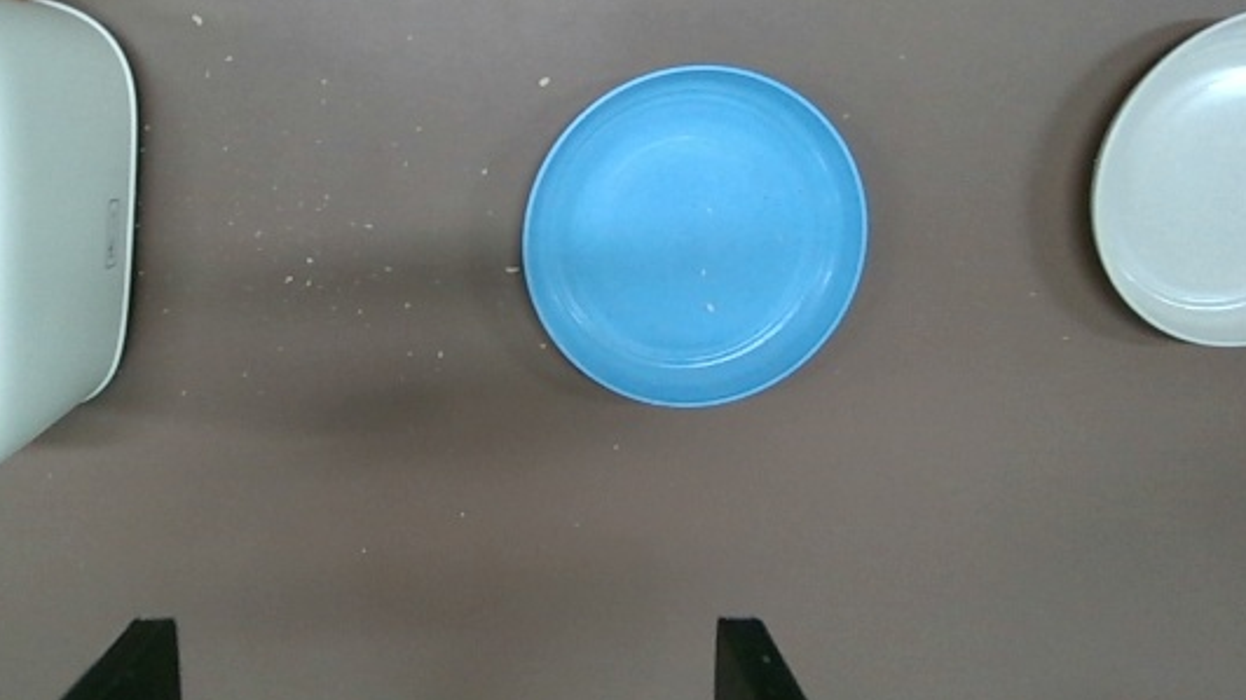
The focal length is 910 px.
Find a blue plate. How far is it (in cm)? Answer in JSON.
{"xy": [696, 211], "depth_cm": 53.7}
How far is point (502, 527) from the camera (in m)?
0.587
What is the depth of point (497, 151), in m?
0.529
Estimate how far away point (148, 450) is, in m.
0.565
